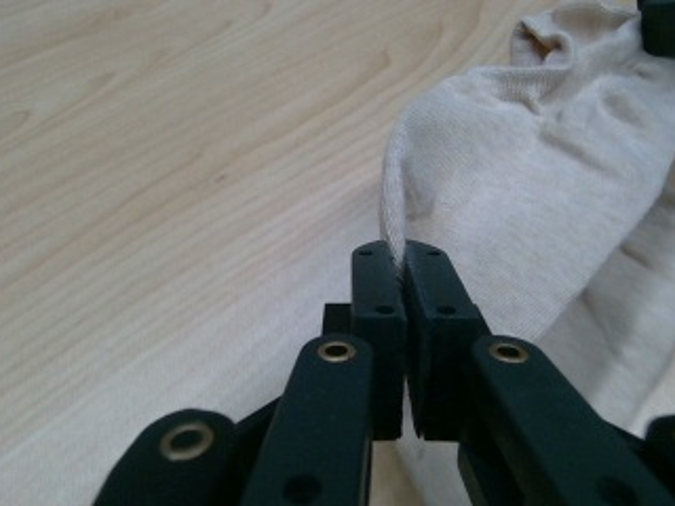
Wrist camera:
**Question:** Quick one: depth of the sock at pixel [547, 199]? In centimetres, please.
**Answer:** About 15.1 centimetres from the camera.

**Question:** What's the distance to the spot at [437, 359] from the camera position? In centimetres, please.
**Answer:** Roughly 7.7 centimetres from the viewpoint.

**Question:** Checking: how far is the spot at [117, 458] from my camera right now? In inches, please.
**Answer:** Estimated at 5.9 inches.

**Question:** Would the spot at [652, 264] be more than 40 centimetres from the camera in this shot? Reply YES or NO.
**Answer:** NO

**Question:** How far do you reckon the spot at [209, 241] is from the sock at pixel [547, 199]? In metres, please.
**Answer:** Straight line: 0.135 metres.

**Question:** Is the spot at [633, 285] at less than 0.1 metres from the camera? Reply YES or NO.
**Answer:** NO

